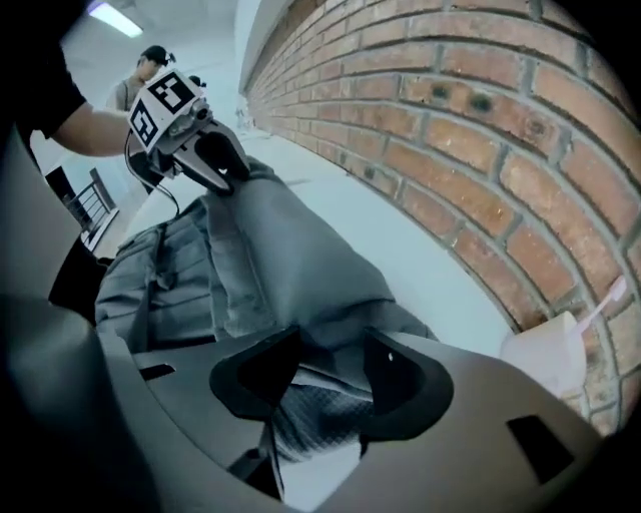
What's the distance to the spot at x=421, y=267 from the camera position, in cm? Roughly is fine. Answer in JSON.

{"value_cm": 19}

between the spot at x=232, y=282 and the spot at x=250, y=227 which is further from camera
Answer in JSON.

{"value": "spot at x=250, y=227"}

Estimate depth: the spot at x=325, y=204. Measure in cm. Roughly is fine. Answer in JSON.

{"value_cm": 27}

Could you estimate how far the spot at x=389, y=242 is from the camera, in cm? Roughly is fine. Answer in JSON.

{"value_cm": 21}

